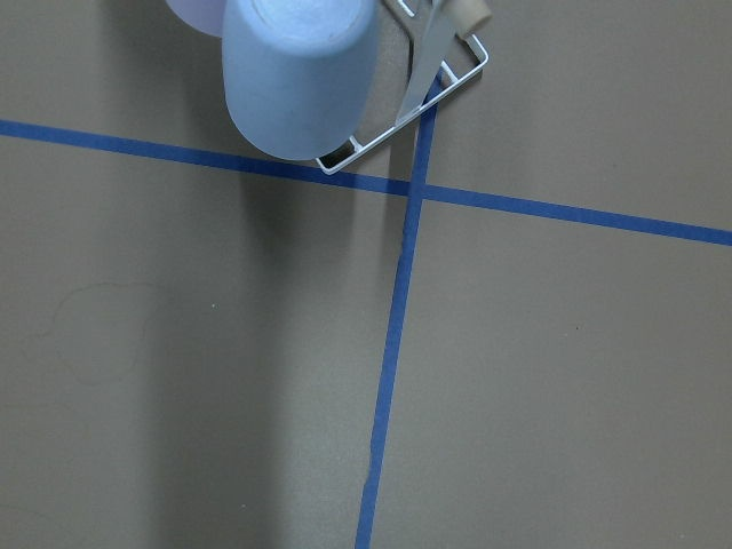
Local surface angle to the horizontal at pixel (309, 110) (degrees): 79
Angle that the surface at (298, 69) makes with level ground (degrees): 62
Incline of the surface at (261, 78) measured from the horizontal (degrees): 67
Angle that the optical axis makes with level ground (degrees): 87
